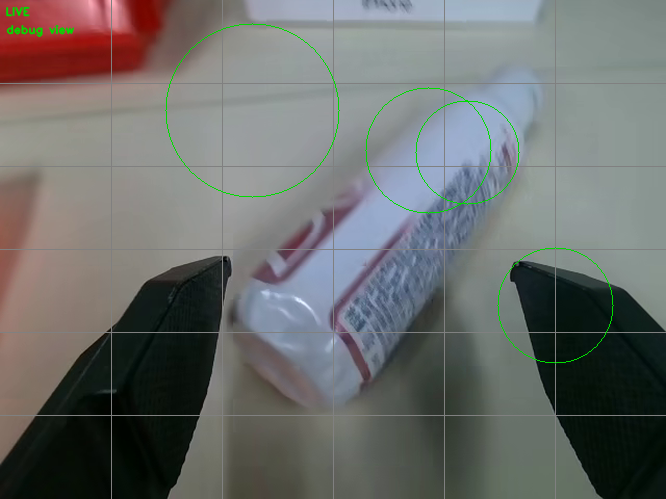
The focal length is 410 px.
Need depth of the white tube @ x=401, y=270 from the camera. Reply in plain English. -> Its depth is about 0.101 m.
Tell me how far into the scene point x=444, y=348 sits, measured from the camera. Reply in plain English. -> About 0.114 m from the camera.
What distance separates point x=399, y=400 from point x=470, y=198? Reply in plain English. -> 0.063 m
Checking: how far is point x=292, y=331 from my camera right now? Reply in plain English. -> Somewhere near 0.095 m.
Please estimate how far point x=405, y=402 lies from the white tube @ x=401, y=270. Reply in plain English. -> ~0.035 m
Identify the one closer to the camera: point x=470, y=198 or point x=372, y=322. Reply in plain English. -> Closer: point x=372, y=322
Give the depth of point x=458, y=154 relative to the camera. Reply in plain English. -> Looks like 0.126 m.
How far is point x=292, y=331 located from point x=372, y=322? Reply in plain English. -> 0.019 m
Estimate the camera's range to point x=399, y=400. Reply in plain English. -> I'd estimate 0.107 m.
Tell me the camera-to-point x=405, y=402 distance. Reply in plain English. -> Roughly 0.106 m from the viewpoint.
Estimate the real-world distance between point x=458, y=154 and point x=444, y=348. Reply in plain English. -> About 0.059 m.
